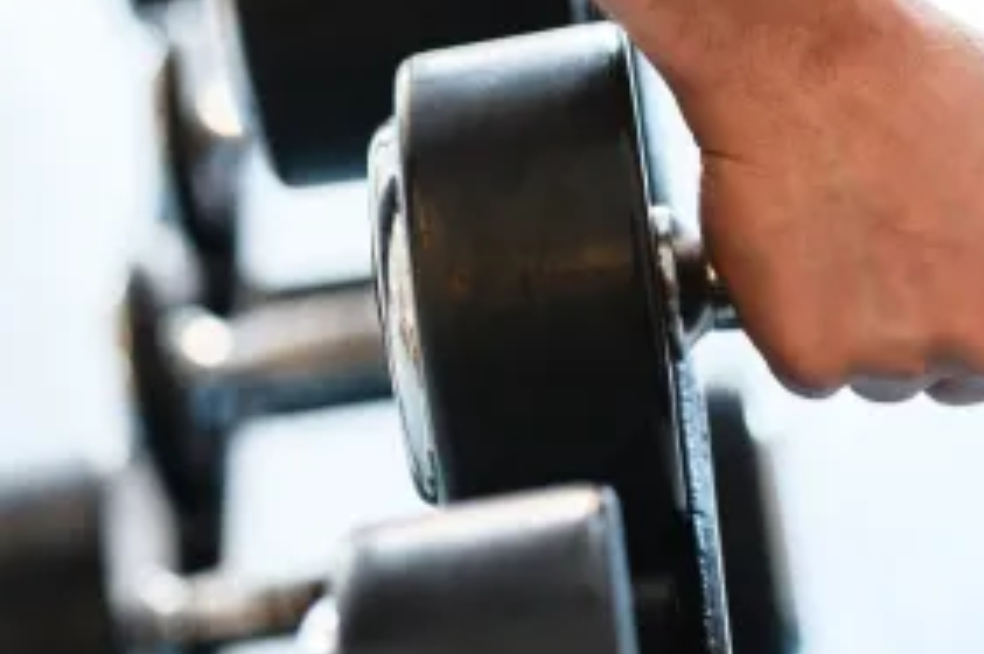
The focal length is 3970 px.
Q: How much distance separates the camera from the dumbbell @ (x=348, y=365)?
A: 1.29m
